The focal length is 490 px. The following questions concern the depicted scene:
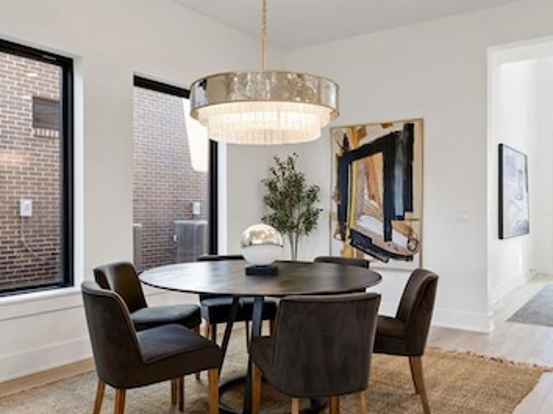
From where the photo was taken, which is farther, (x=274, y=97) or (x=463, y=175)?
(x=463, y=175)

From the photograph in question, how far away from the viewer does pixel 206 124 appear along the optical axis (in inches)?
118

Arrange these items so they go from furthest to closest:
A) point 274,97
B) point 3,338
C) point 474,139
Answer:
point 474,139 → point 3,338 → point 274,97

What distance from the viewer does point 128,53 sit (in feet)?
13.6

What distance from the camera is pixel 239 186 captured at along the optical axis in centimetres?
533

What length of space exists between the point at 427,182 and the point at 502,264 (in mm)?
1983

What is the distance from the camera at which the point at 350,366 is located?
2118 millimetres

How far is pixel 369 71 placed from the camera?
5.40m

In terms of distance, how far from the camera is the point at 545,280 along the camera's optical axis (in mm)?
7764

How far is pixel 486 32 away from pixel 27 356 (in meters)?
4.77

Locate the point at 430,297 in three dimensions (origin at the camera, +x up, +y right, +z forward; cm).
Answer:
(-50, 84, 269)

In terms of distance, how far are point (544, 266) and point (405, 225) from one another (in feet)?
15.6

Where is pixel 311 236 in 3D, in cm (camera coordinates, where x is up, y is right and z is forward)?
(-35, 41, 580)

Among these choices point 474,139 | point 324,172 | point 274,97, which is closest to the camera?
point 274,97

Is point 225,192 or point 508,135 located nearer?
point 225,192

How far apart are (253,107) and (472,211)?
2896 mm

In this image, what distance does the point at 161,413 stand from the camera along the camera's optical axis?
9.01 feet

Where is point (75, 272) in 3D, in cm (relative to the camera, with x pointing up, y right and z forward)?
(-51, -156, 377)

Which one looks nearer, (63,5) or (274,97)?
(274,97)

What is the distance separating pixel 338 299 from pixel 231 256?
203cm

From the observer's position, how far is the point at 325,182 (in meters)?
5.69

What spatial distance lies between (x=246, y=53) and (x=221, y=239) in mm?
2060

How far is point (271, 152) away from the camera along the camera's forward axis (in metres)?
5.74
